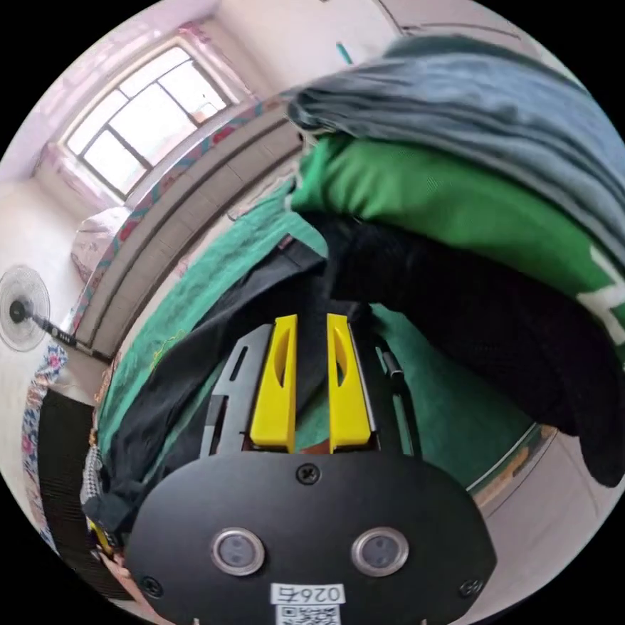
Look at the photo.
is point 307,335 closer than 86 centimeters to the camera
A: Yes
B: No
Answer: A: Yes
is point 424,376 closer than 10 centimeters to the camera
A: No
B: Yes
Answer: A: No
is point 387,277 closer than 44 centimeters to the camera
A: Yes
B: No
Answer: A: Yes
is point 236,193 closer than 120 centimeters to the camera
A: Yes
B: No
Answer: B: No
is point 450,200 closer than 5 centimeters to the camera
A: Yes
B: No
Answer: B: No
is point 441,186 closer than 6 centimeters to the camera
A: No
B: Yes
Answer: A: No
